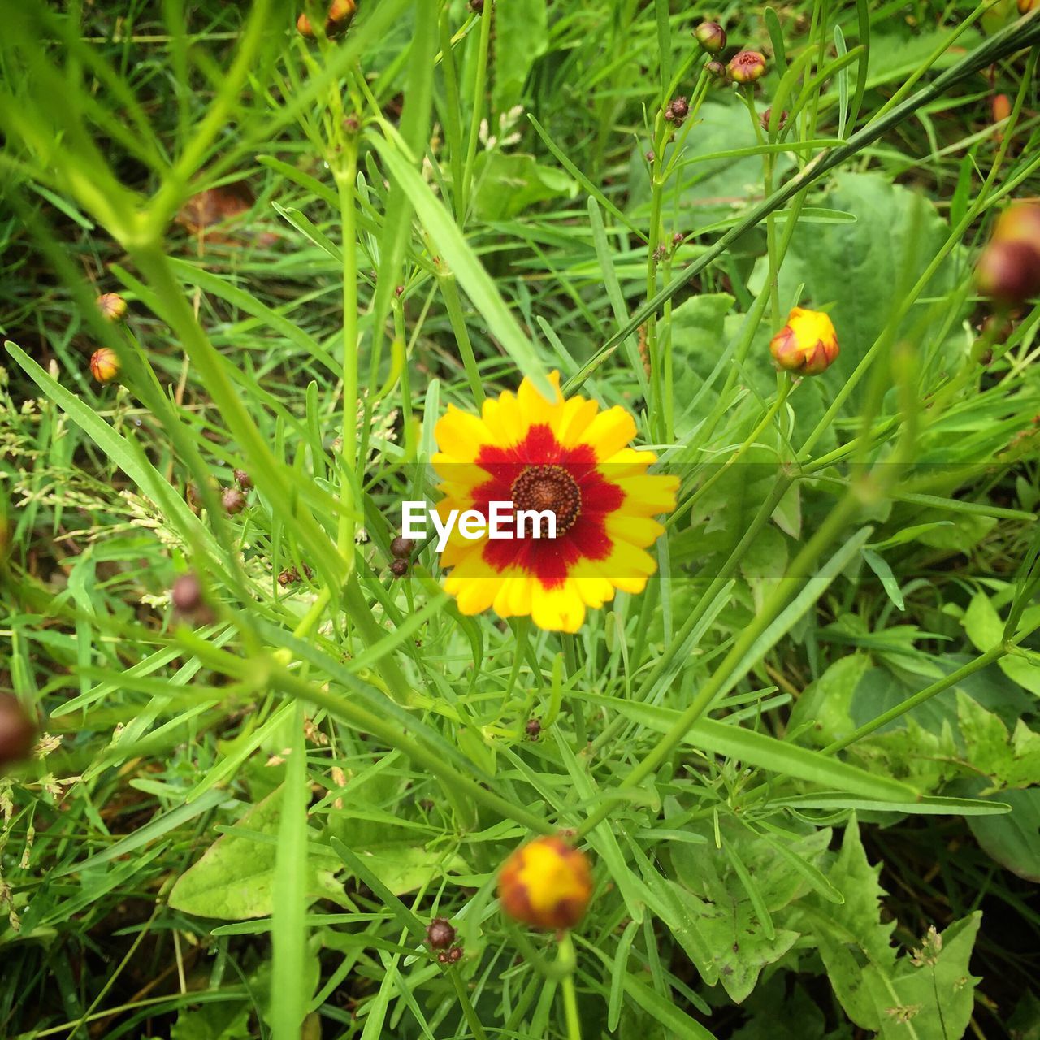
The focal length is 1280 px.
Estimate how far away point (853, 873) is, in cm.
24.9
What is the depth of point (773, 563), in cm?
27.7
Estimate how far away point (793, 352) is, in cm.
18.4
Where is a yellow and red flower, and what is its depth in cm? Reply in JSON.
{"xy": [556, 483], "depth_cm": 20.3}
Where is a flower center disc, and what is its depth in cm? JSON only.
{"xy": [548, 495], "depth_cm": 20.3}
